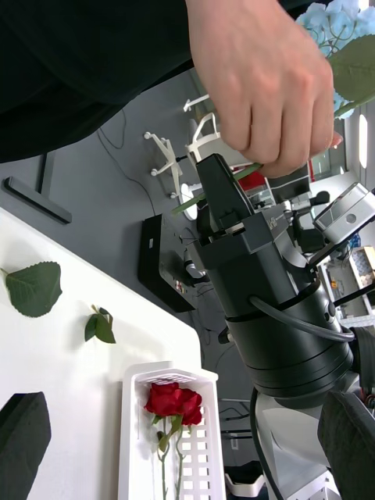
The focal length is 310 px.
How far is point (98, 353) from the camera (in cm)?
58.1
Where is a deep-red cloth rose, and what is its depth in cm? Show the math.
Pixel: (166, 400)
Edges: (148, 400), (180, 400)
Apparent size = 180 - 148 = 32 px
Real size ~ 6.9 cm
Depth = focal length * real size / apparent size = 310 * 6.9 / 32 = 66.8 cm
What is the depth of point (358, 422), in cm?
8.4
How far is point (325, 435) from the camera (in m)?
0.10
